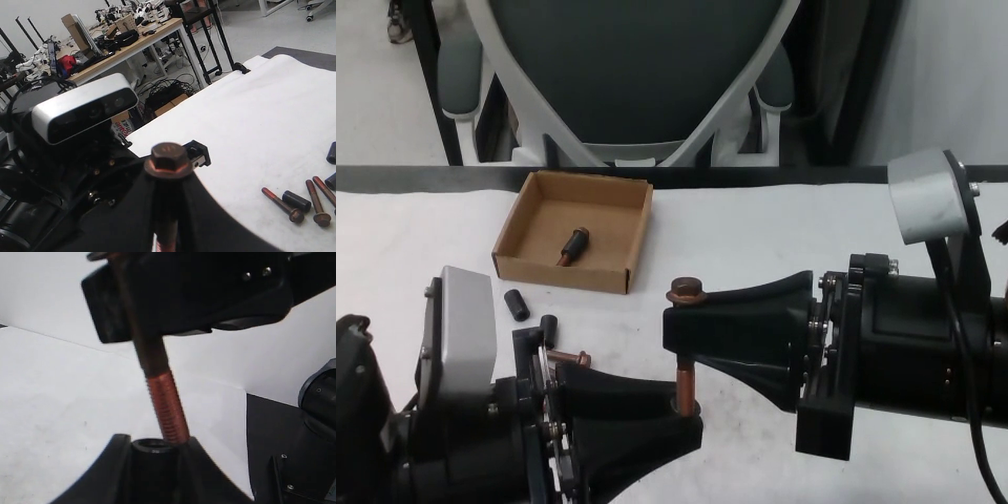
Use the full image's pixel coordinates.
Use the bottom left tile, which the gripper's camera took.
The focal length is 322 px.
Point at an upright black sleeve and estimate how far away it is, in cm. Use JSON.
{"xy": [152, 492], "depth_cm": 10.4}
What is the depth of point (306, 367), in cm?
64.7
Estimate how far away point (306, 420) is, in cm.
42.0
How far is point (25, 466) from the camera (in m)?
0.392
